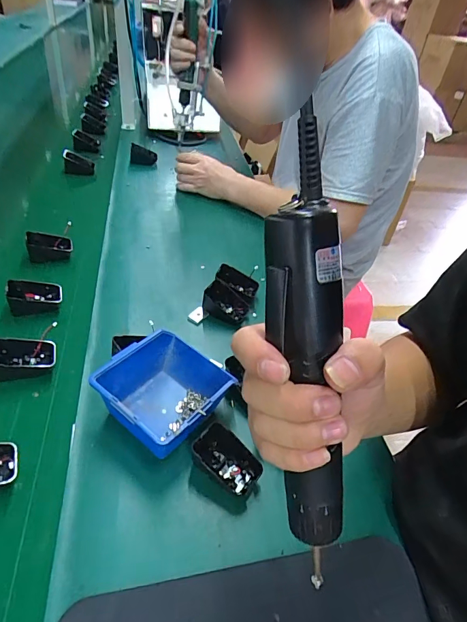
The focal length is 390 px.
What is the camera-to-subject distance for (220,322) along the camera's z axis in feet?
1.871

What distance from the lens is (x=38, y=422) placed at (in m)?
0.424

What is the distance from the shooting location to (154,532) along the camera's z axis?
0.354 metres

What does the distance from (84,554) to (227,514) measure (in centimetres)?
12.8

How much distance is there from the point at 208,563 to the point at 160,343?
0.229 metres

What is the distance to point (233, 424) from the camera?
0.459 meters

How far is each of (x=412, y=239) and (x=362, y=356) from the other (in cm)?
257.3

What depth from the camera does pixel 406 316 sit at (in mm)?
401

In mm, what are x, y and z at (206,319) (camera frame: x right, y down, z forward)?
(-39, 12, 566)

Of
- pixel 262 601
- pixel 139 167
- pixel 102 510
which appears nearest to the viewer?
pixel 262 601

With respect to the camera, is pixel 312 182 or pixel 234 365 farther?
pixel 234 365

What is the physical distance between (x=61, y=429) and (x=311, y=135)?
1.304 feet

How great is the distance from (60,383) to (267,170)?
199.1 centimetres

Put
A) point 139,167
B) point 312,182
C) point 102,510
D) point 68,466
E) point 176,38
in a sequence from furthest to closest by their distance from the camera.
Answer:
point 139,167 → point 176,38 → point 68,466 → point 102,510 → point 312,182

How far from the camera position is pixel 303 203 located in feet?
0.612

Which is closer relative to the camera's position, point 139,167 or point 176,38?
point 176,38

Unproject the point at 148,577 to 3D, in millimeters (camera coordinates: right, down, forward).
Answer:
(-71, 222, 322)

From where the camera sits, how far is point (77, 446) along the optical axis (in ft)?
1.322

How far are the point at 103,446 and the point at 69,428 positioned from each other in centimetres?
5.9

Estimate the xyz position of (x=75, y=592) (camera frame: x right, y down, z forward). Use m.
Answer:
(-0.125, 0.222, 0.306)

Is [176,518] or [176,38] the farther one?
[176,38]

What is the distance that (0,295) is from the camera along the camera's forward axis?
174.3cm

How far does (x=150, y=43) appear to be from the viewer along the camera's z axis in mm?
1342
